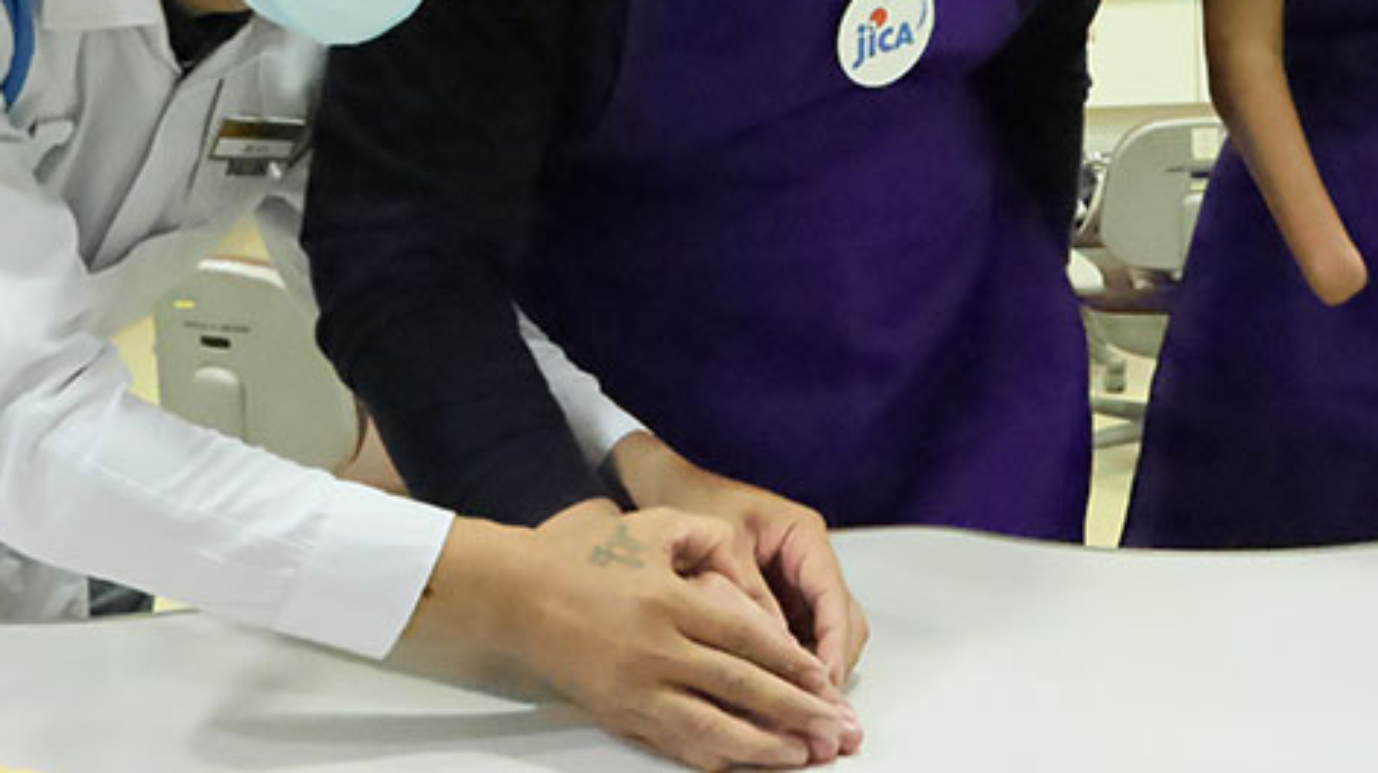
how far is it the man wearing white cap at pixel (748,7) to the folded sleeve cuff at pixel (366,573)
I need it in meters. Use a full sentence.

Going straight from the man wearing white cap at pixel (748,7) to the folded sleeve cuff at pixel (366,573) covers 0.40 m.

